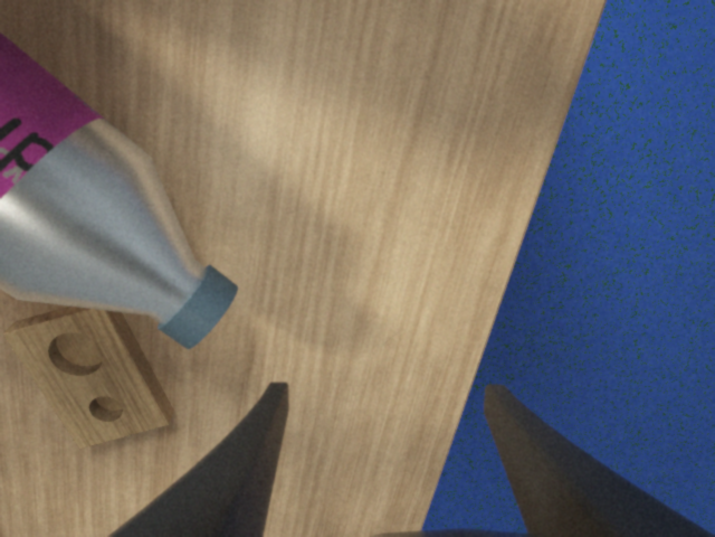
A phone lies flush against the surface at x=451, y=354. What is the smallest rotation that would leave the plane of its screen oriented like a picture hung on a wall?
90 degrees
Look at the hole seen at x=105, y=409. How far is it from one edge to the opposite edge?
0.015 metres
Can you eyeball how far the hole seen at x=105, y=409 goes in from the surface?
0.008 metres
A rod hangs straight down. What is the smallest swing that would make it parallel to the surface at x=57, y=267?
62 degrees
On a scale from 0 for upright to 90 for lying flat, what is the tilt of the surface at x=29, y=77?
12 degrees
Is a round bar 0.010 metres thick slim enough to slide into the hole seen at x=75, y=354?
yes
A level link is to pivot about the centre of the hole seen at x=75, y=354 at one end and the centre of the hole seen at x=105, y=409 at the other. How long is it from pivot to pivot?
0.031 metres
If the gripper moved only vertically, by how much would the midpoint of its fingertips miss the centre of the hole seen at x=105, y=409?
0.130 metres
